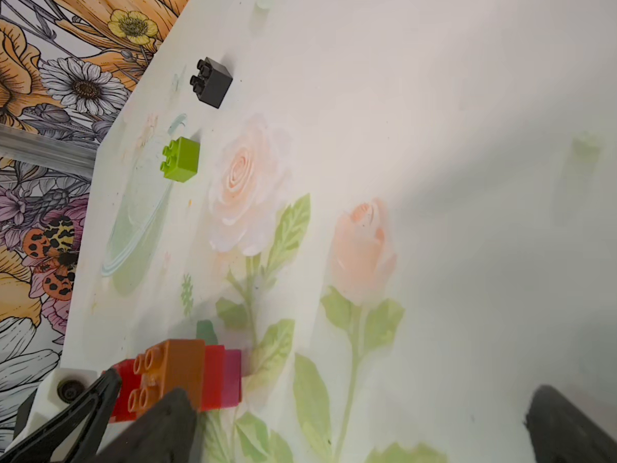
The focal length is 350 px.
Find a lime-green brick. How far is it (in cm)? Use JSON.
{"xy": [181, 153], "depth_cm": 33.5}
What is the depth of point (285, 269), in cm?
21.6
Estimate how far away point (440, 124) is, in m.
0.160
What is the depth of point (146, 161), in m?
0.459
